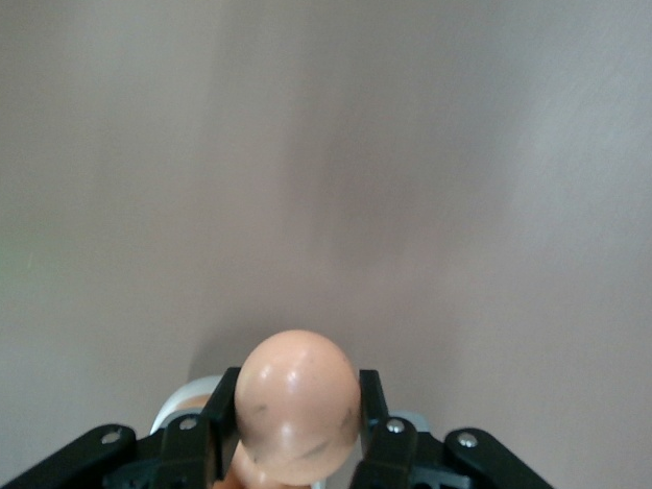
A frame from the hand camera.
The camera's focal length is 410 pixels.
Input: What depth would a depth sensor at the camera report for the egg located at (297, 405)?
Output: It's 124 mm away.
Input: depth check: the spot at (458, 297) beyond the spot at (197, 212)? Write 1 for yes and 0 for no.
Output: 0
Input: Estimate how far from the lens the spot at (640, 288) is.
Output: I'd estimate 204 mm.
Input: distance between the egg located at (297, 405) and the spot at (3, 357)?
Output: It comes to 362 mm.
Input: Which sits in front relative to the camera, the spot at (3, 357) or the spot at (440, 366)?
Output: Should be the spot at (440, 366).
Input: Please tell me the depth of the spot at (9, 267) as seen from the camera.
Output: The camera is 359 mm from the spot at (9, 267).
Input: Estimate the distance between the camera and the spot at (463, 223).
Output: Maybe 234 mm.
